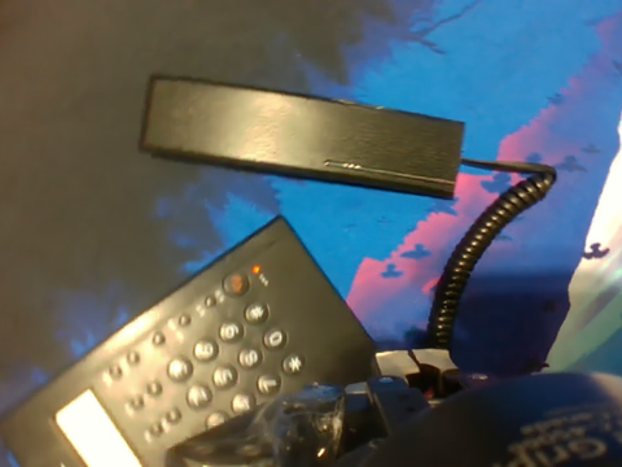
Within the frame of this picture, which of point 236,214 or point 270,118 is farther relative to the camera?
point 236,214

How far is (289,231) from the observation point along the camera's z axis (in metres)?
0.357

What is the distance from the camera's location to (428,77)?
0.368 meters

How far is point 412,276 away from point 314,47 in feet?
0.515

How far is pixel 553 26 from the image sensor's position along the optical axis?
0.364 metres

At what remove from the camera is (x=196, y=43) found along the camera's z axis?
1.230 ft

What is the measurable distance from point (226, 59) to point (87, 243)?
14.7 cm

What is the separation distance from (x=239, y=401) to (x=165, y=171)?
150mm

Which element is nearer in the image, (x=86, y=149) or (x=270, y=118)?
(x=270, y=118)

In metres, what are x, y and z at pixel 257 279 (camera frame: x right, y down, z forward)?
(-0.032, 0.027, 0.347)

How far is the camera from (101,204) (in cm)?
37.7

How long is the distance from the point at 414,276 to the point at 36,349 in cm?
24.4

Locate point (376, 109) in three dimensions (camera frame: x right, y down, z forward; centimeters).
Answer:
(3.8, -7.2, 34.0)

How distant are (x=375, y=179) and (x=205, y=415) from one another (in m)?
0.166

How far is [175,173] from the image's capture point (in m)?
0.375

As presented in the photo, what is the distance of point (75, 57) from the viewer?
37.8cm

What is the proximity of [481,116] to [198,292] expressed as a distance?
203mm

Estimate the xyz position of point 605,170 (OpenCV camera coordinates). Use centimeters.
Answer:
(18.0, -3.8, 36.1)

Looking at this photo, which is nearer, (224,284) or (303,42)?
(224,284)

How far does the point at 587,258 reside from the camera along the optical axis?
360 millimetres

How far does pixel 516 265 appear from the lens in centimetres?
36.3
